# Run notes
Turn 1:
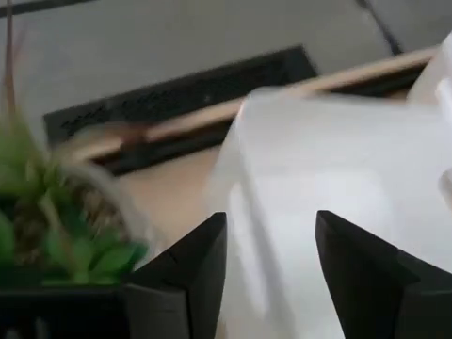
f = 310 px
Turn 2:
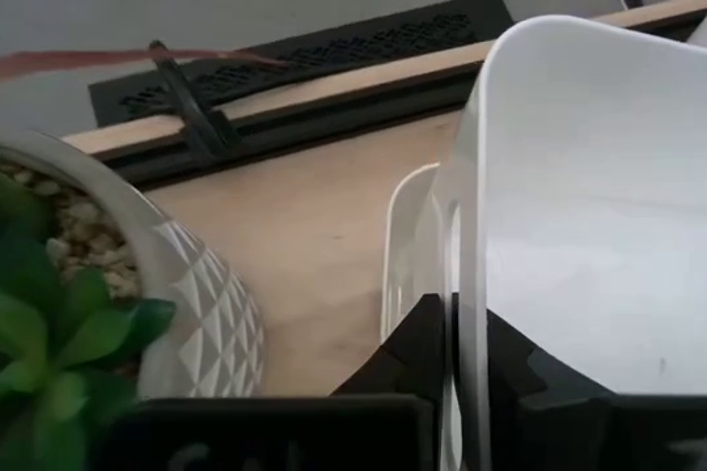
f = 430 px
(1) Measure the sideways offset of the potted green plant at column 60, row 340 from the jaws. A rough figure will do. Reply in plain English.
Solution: Roughly 9 centimeters to the left for the potted green plant at column 60, row 340.
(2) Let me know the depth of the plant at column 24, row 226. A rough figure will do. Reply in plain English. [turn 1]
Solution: Roughly 14 centimeters from the viewpoint.
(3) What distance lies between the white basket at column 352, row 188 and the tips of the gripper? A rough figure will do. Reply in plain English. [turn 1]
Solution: The gap is 15 centimeters.
